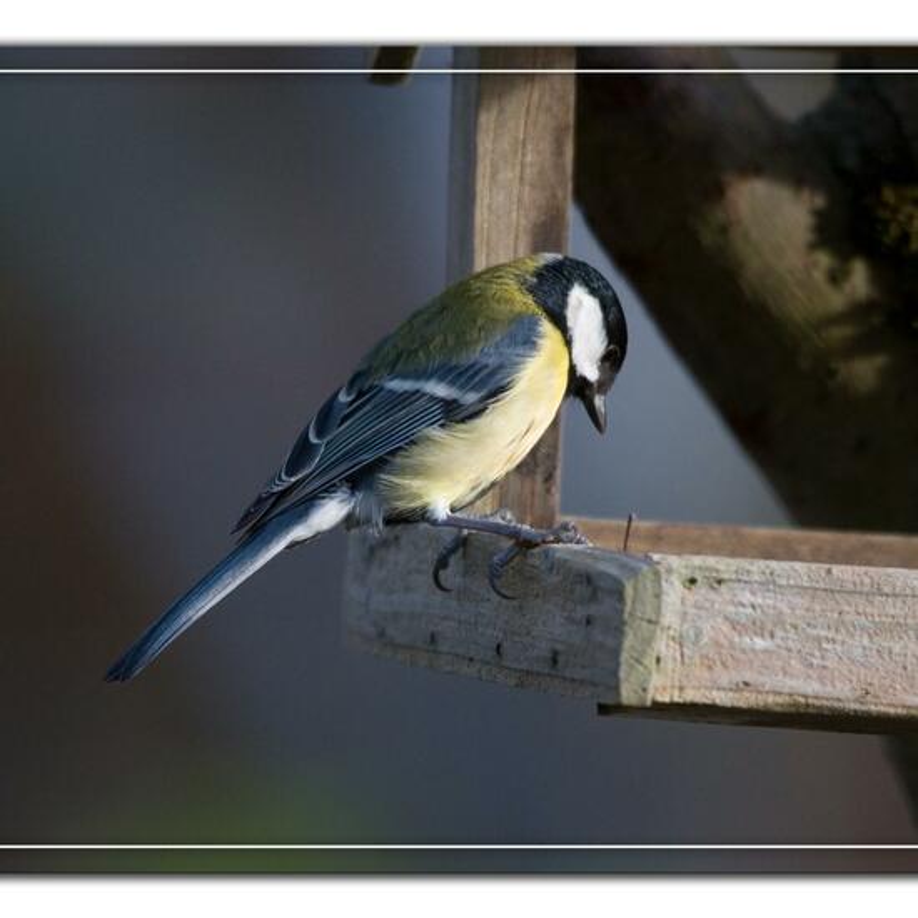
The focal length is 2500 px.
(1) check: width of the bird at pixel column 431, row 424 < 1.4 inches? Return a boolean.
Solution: false
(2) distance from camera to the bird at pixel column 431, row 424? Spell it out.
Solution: twenty inches
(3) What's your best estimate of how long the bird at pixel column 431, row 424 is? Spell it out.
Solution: five inches
